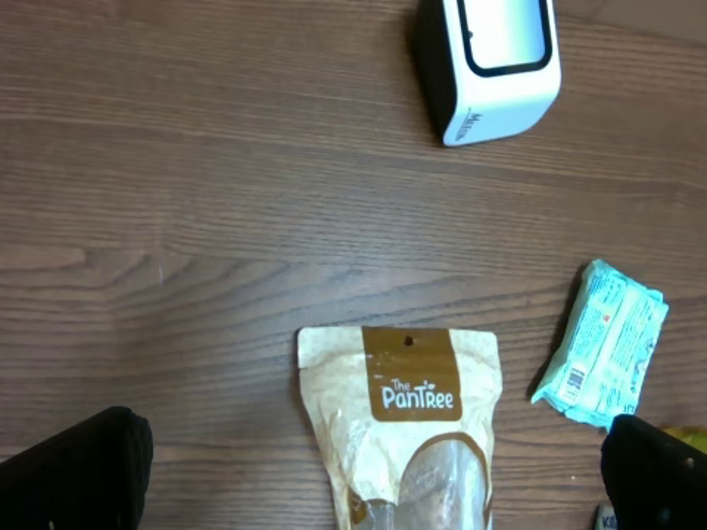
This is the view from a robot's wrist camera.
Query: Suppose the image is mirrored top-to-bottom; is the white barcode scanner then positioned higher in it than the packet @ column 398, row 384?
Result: No.
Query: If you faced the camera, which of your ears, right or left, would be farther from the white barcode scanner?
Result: Right.
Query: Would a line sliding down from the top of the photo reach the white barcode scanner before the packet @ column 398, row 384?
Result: Yes.
